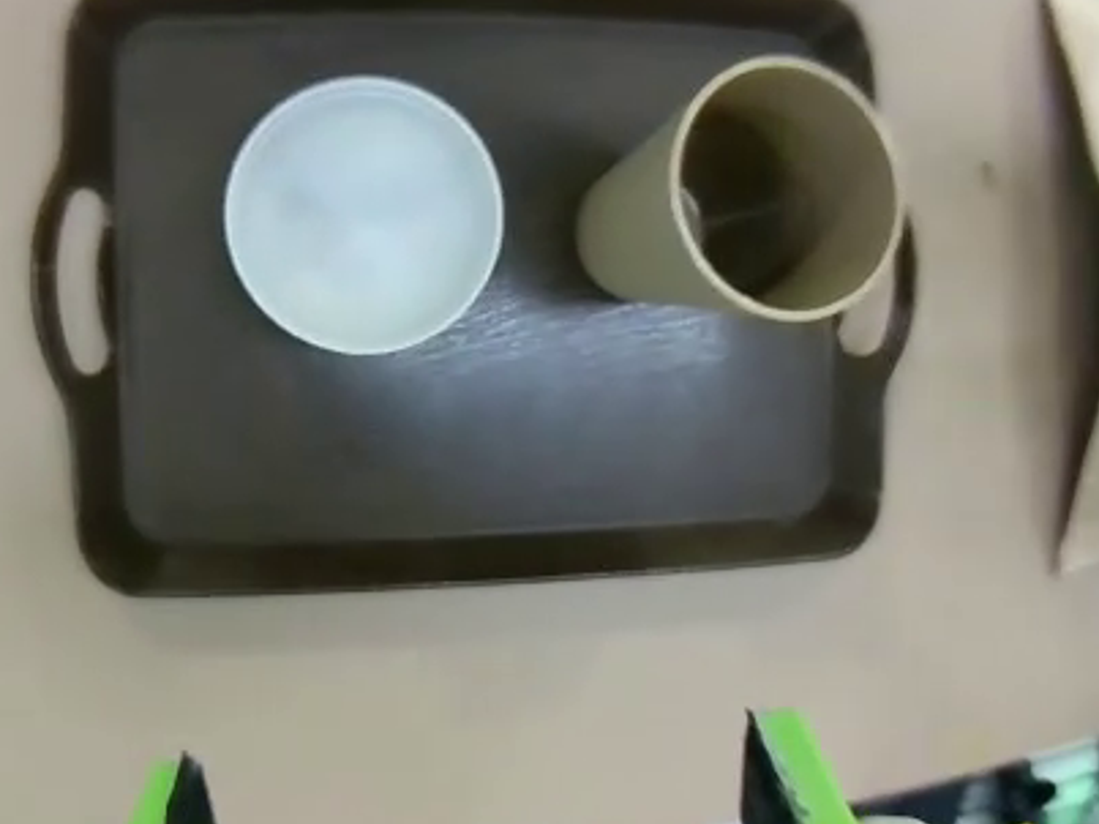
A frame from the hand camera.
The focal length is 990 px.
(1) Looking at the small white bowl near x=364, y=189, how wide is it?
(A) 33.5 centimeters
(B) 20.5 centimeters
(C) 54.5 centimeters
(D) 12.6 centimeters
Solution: D
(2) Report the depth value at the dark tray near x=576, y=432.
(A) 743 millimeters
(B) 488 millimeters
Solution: B
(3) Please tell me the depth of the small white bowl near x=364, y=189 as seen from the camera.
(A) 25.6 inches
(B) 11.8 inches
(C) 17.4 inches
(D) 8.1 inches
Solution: C
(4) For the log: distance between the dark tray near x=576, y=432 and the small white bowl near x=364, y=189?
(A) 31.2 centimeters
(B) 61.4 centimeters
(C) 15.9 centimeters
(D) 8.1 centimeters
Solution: C
